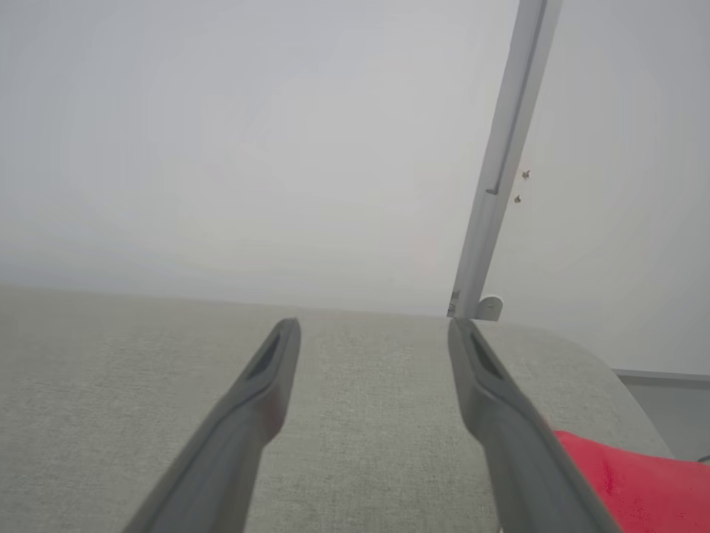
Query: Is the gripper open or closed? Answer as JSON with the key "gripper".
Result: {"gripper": "open"}
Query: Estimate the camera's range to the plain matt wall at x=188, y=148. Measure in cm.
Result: 48.6 cm
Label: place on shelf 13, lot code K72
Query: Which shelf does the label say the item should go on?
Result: The label says it should go on shelf 13.
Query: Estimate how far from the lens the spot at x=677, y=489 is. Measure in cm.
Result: 20.1 cm
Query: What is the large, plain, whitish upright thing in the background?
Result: It looks like a wall or panel.
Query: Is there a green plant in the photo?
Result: No, there is no green plant in the photo.
